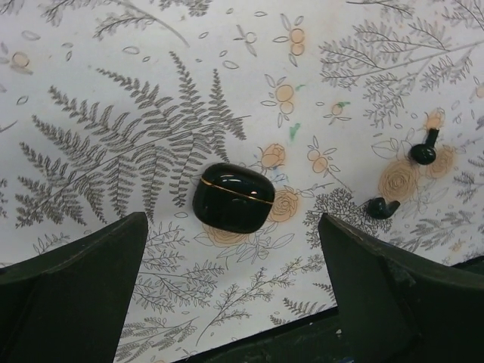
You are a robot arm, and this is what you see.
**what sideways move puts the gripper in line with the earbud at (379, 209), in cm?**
right: 11.6 centimeters

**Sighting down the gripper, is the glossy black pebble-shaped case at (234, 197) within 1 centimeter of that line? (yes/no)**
no

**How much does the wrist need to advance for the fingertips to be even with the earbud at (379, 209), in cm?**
5.5 centimeters

